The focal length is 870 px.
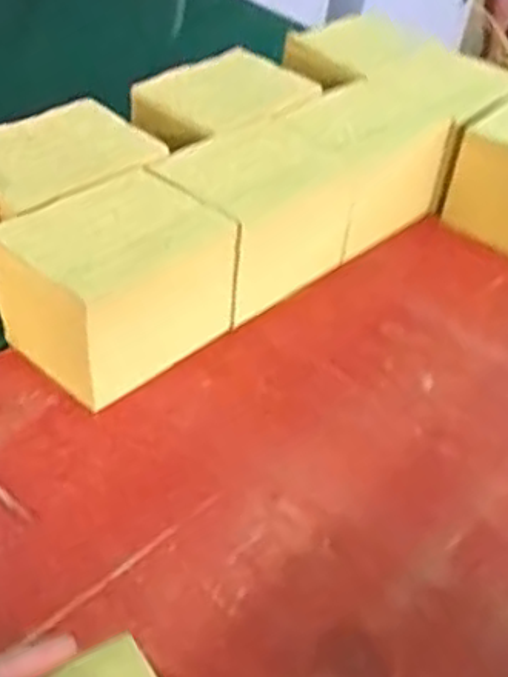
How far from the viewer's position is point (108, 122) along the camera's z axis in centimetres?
78.8

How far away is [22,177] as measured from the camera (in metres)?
0.723

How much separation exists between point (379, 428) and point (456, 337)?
15.5 cm

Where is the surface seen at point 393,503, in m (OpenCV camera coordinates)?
(0.103, 0.123, 0.650)

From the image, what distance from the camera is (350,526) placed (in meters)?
0.629

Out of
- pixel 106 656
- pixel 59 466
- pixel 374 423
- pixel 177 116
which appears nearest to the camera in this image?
pixel 106 656

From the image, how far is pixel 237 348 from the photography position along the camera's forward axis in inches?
29.87

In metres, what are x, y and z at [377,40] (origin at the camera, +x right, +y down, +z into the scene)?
(0.142, -0.344, 1.015)

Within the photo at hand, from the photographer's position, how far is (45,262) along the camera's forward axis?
64.0cm

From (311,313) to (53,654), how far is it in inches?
18.23

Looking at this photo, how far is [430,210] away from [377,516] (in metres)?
0.443

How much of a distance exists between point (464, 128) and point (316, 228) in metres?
0.213

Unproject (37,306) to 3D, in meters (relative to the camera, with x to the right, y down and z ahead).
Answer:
(-0.165, -0.024, 0.653)

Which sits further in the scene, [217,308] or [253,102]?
[253,102]

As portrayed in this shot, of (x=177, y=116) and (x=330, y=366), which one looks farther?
(x=177, y=116)

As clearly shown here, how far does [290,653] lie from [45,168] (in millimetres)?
436

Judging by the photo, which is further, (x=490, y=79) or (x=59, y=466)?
(x=490, y=79)

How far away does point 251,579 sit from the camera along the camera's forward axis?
58.6cm

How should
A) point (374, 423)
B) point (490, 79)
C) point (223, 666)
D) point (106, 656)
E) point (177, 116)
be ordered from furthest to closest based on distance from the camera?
point (490, 79) > point (177, 116) > point (374, 423) > point (223, 666) > point (106, 656)

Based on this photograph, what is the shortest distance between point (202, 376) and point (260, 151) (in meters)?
0.225

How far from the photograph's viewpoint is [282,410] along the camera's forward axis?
2.317ft

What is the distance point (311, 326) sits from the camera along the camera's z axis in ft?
2.600

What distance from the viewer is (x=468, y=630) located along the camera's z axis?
1.897 ft
